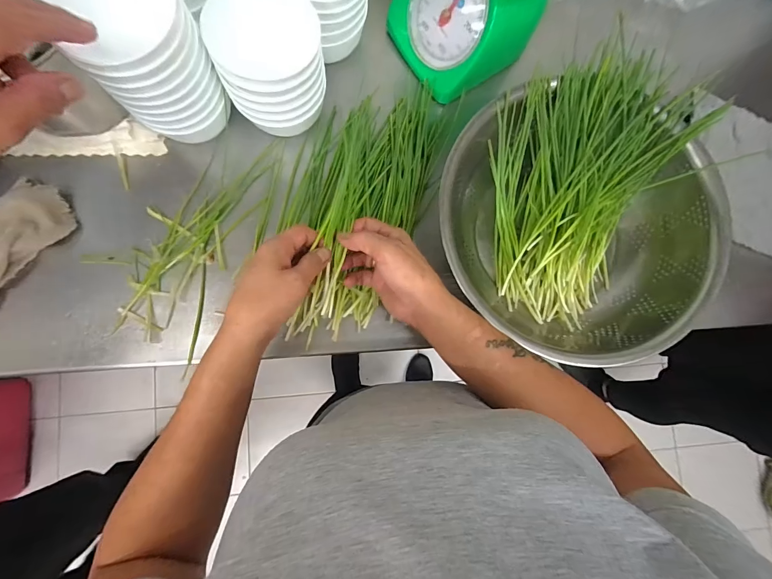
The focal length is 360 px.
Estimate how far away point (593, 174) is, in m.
0.384
